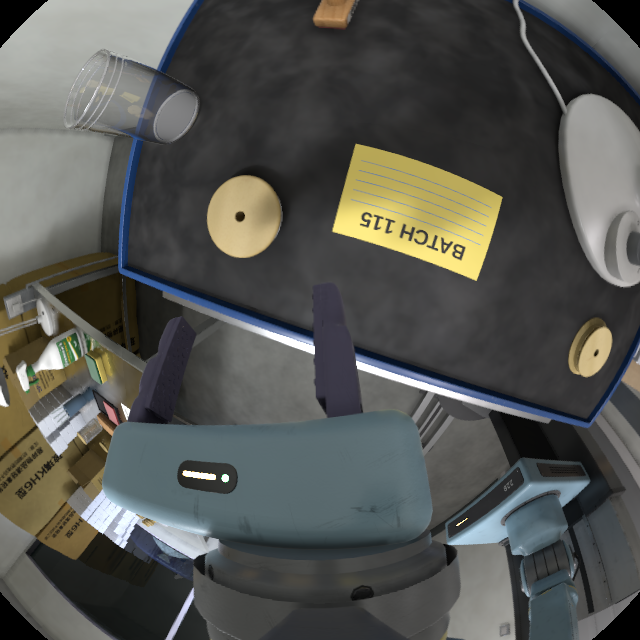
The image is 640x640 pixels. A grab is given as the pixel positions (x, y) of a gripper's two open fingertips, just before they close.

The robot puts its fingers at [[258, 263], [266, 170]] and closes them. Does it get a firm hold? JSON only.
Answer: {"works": true}

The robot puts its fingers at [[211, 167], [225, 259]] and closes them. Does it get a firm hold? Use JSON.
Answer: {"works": false, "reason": "slips"}

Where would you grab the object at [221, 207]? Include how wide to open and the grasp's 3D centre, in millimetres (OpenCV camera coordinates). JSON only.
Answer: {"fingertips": [[245, 266], [252, 166]], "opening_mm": 90, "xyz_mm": [-62, -89, 199]}

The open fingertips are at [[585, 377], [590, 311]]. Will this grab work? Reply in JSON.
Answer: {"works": true}

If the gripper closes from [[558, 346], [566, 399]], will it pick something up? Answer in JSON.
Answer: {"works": false, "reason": "misses"}

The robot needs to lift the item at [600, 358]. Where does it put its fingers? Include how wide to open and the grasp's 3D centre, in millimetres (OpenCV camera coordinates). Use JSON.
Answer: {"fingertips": [[568, 379], [605, 311]], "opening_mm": 89, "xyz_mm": [296, 29, 164]}

